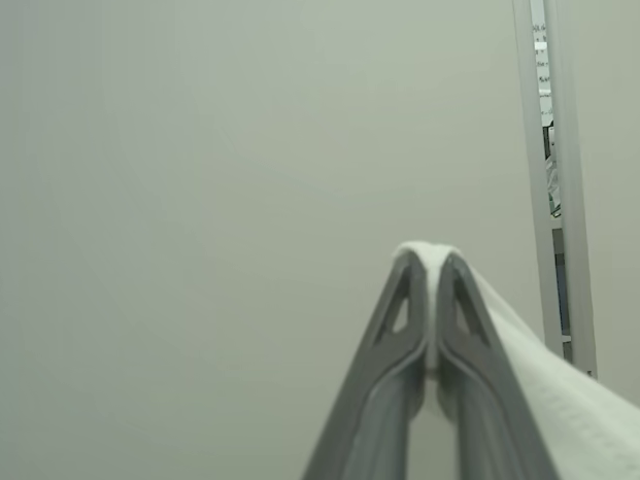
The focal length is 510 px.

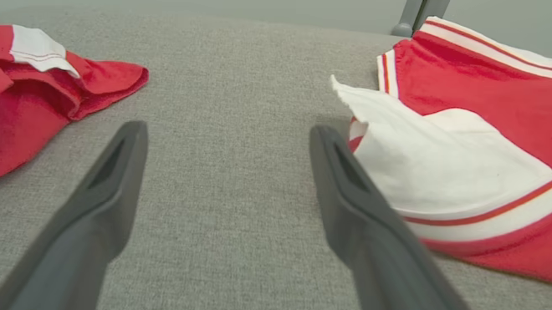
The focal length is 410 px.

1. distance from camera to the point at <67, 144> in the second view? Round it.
9 inches
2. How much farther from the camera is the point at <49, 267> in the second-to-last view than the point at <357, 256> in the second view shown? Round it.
29 inches
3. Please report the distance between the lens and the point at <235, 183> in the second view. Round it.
9 inches
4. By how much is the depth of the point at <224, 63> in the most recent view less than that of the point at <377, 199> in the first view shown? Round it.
18 inches
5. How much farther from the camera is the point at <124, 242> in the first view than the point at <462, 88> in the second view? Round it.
18 inches
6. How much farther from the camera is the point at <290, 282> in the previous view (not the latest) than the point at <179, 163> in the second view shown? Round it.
22 inches
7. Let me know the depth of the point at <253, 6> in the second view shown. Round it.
31 inches
